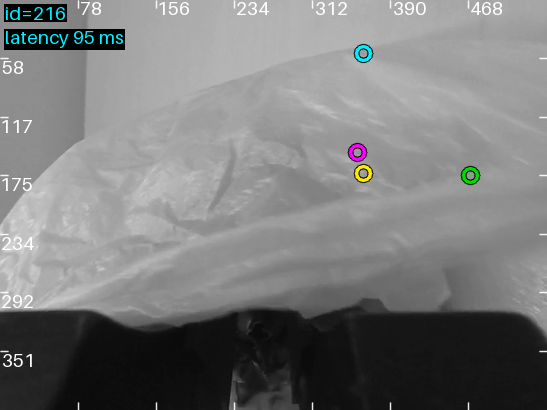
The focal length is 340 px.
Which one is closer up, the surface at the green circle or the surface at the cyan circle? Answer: surface at the green circle
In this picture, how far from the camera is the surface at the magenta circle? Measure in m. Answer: 0.177
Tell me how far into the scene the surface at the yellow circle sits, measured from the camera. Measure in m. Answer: 0.173
